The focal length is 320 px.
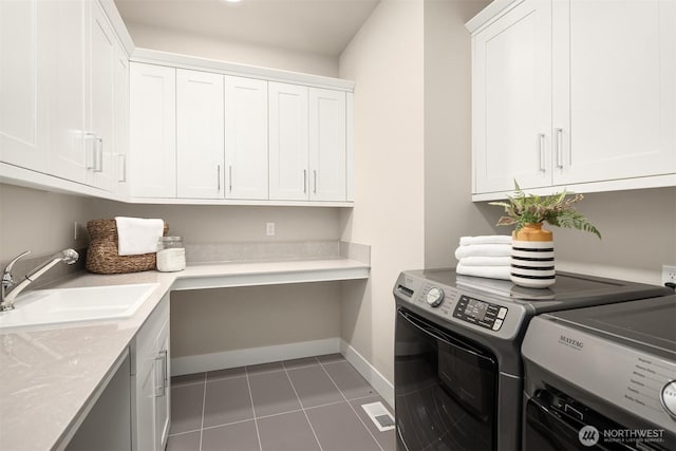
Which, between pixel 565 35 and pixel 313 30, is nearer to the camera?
pixel 565 35

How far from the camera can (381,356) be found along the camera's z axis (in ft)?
7.41

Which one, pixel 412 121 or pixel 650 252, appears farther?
pixel 412 121

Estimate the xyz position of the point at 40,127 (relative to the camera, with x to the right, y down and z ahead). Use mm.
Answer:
(-1006, -332, 1096)

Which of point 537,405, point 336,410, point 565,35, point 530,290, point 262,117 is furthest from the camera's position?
point 262,117

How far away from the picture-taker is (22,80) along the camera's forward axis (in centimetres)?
101

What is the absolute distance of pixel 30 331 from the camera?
1.04 metres

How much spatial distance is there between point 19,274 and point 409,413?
1.81 meters

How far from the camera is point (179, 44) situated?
259 centimetres

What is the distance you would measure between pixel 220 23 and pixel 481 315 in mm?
2715

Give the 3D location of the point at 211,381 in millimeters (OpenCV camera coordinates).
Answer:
(-965, 1195, 2475)

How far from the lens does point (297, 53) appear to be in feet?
9.55

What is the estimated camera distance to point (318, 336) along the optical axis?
2.98 metres

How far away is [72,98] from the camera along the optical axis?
1343mm

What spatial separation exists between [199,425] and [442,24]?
8.99ft

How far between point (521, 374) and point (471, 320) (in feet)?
0.64

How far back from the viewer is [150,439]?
131 cm

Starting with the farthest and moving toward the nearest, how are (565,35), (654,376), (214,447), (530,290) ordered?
(214,447) → (565,35) → (530,290) → (654,376)

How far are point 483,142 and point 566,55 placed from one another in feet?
1.75

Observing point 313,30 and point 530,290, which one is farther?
point 313,30

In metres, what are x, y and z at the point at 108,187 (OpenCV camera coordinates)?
(-1.26, -0.21, 1.77)

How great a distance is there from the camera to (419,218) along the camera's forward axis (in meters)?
1.84

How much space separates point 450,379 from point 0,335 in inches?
56.9
